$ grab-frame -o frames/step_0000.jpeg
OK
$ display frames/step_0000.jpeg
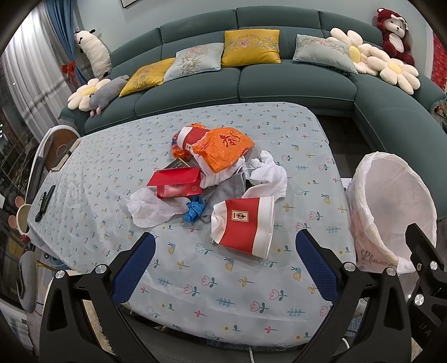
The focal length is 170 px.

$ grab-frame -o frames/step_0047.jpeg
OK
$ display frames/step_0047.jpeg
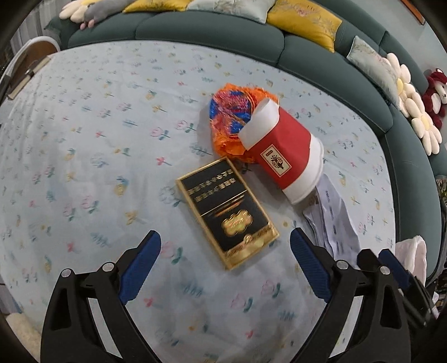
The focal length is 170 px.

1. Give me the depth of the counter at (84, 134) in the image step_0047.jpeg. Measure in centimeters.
16.1 centimeters
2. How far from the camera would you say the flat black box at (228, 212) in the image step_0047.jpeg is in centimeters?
14.5 centimeters
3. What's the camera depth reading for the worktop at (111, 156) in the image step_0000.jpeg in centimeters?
47.9 centimeters
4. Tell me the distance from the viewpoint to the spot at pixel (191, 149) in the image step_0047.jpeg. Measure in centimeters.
17.7 centimeters
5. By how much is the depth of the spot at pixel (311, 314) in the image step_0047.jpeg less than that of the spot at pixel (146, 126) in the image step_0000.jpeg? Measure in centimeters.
42.4 centimeters
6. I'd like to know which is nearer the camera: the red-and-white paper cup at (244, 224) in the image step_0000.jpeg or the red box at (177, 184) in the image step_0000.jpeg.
the red-and-white paper cup
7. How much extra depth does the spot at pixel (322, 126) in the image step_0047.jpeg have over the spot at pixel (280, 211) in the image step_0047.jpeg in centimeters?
7.0 centimeters
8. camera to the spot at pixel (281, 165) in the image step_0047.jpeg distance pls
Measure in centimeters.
14.3 centimeters
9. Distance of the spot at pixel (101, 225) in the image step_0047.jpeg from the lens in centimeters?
12.9 centimeters
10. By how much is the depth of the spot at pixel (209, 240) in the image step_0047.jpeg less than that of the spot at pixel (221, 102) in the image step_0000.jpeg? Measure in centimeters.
73.2 centimeters
